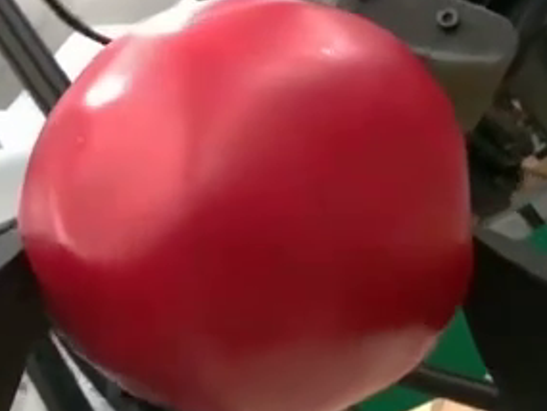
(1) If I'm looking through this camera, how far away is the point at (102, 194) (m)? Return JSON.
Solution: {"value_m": 0.084}
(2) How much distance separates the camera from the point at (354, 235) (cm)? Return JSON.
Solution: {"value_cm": 8.4}
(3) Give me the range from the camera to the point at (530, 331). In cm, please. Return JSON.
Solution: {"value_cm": 9.3}
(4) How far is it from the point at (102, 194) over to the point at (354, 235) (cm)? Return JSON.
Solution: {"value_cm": 3.4}
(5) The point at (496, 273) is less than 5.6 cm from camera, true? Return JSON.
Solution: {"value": false}
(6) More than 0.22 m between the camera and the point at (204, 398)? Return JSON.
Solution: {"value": false}
